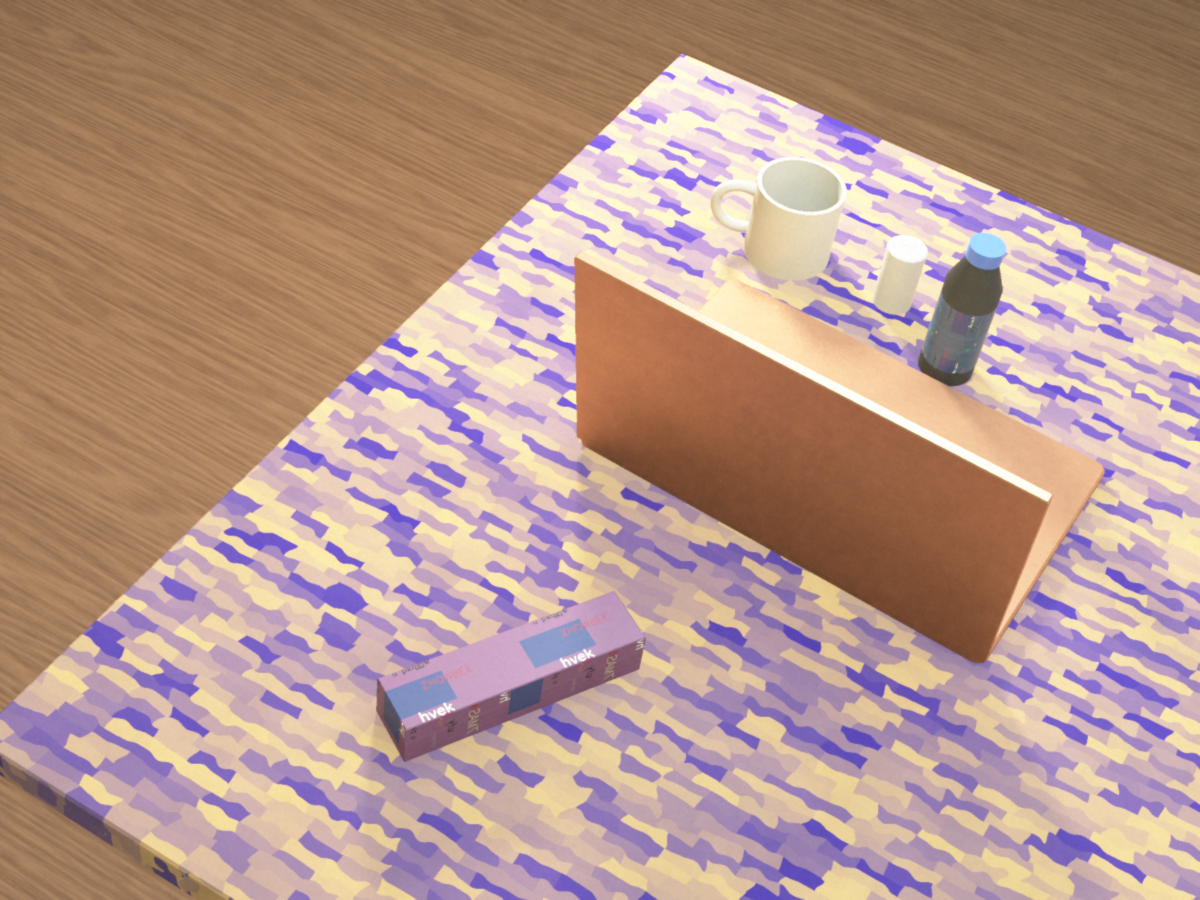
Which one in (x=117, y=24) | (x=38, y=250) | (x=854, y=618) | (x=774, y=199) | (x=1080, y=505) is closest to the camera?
(x=854, y=618)

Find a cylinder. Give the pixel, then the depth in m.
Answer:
(899, 274), 1.530 m

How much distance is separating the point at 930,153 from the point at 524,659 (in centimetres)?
210.5

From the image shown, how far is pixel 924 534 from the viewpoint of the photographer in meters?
1.225

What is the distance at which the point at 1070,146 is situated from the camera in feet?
10.429

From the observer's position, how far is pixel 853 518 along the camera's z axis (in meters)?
1.263

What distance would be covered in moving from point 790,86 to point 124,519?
58.46 inches

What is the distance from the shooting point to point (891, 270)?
153.2 cm

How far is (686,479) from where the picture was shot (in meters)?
1.360

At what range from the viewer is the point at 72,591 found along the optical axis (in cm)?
228.7

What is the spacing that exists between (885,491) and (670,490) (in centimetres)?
22.2

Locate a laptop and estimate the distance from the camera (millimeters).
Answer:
(826, 452), 1222 millimeters

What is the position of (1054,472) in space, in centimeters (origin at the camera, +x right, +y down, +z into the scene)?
(36.6, 1.8, 143.8)

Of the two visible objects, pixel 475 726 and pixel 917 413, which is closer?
pixel 475 726

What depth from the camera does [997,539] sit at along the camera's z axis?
1.179 m

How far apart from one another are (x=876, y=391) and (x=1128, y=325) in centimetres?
27.2

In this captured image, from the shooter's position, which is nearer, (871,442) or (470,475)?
(871,442)

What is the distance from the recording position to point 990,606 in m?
1.243

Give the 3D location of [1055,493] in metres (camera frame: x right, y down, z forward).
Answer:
(0.363, 0.035, 1.422)
